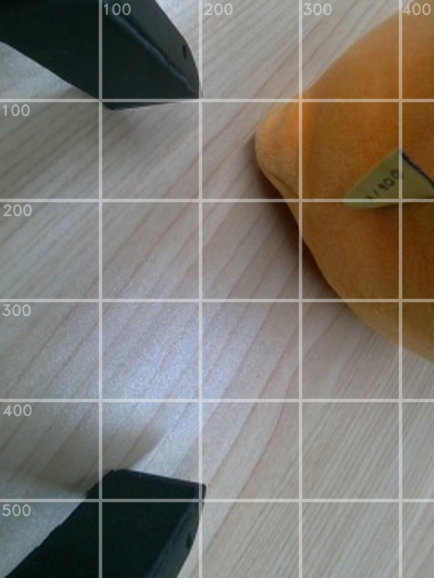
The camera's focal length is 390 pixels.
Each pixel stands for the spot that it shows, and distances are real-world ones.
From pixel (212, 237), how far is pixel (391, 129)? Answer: 53 millimeters
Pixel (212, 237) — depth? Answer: 108 millimeters
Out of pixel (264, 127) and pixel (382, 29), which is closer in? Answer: Pixel (382, 29)
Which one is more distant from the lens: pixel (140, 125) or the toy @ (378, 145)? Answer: Pixel (140, 125)
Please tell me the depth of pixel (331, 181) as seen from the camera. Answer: 83 millimeters
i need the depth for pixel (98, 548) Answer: 69 millimeters
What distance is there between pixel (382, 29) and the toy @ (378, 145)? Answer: 23 millimeters
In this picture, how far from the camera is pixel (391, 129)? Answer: 69 millimeters
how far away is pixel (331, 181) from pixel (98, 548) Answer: 81 millimeters
